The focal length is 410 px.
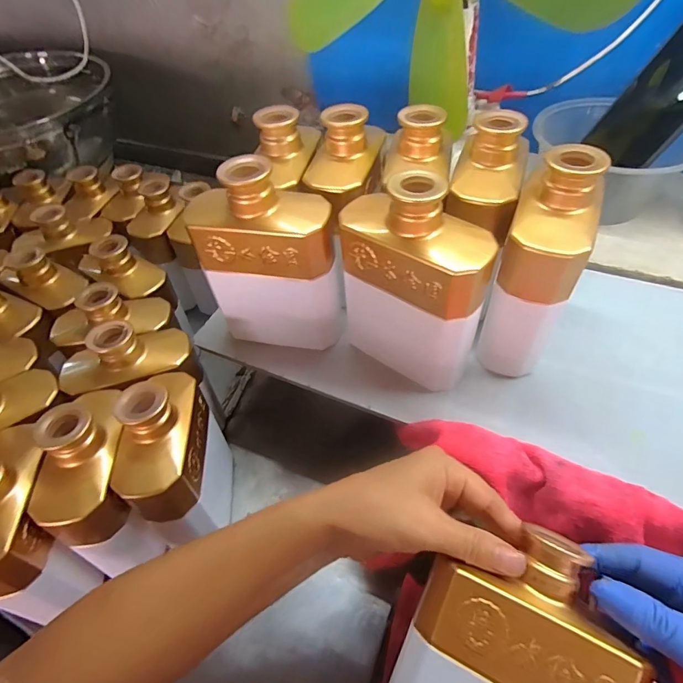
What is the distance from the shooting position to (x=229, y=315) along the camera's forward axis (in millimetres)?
371

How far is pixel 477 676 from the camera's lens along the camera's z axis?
0.217m

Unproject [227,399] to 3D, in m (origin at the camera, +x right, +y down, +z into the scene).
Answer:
(-0.137, 0.070, 0.502)

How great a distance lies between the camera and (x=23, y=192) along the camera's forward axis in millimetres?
521

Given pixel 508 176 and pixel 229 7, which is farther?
pixel 229 7

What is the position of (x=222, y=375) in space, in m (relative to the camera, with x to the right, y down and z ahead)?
(-0.147, 0.042, 0.513)

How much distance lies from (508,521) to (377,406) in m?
0.132

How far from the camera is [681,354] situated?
355 millimetres

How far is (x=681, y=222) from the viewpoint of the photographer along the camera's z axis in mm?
460

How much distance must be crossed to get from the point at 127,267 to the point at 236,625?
36.0 centimetres

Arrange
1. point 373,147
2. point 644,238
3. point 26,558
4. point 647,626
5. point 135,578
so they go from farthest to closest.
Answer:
point 644,238
point 373,147
point 26,558
point 135,578
point 647,626

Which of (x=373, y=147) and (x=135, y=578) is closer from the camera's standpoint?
(x=135, y=578)

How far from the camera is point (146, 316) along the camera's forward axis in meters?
0.406

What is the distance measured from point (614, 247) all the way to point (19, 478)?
569 mm

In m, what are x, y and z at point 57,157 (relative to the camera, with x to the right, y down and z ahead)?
(-0.417, -0.270, 0.610)

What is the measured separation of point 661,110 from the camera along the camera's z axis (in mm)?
422

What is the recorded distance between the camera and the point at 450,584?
230mm

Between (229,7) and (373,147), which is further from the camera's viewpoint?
(229,7)

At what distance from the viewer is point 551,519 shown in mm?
275

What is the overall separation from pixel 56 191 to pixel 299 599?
1.877 feet

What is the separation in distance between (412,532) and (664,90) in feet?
1.603

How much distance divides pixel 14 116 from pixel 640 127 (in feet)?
2.790

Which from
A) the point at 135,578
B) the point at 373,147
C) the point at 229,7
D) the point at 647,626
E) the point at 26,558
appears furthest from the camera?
the point at 229,7
